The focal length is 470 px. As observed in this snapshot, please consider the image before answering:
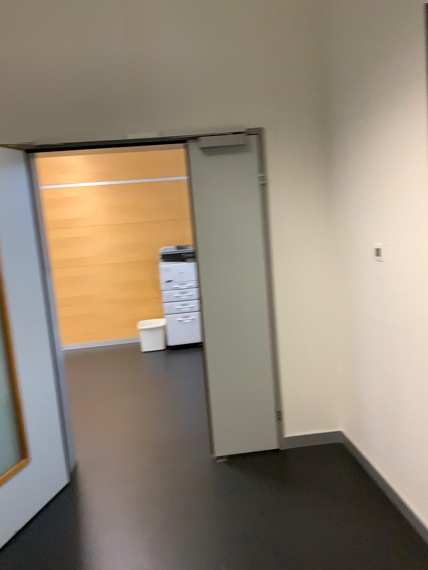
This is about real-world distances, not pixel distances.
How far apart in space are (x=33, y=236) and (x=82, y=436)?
1589mm

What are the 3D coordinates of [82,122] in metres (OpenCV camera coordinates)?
(-0.75, -0.90, 2.74)

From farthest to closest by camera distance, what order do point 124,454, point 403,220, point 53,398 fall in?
point 124,454 → point 53,398 → point 403,220

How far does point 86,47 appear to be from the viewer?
2.69m

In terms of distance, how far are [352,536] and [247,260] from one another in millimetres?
1565

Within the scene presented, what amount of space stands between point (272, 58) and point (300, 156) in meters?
0.60

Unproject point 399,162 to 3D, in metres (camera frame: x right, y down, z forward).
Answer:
(0.76, -0.47, 1.93)

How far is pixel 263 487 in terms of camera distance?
2.67 metres

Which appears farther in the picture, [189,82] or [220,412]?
[220,412]

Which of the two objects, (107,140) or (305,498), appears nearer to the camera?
(305,498)

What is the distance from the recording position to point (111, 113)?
9.03 feet

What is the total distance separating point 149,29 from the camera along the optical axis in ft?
8.93

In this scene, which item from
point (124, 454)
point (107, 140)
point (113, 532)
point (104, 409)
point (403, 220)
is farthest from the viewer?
point (104, 409)

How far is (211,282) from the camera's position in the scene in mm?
2930

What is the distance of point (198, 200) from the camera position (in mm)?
2863

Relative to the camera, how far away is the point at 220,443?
3025 millimetres

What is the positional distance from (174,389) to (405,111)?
330cm

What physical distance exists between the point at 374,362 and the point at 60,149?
6.86 ft

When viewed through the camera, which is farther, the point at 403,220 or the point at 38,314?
the point at 38,314

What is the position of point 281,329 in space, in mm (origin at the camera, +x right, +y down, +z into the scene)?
(433, 324, 3023)

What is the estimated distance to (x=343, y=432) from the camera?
2.93 m

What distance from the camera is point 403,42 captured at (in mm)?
1811

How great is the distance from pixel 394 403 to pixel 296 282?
104cm
